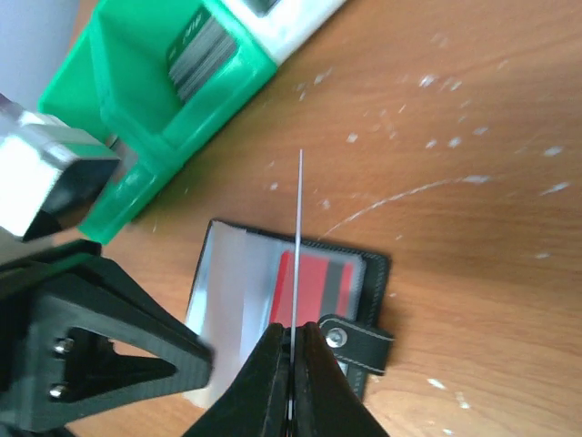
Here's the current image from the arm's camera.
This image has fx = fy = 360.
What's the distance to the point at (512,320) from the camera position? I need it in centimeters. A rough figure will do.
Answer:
about 16cm
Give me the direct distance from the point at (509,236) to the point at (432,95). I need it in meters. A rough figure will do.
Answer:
about 0.09m
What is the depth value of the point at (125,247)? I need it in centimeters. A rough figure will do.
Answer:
about 37cm
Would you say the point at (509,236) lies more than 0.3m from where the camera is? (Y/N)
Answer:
N
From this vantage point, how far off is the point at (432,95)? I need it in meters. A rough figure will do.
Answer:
about 0.21m
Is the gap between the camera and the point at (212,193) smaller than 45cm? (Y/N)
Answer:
Y
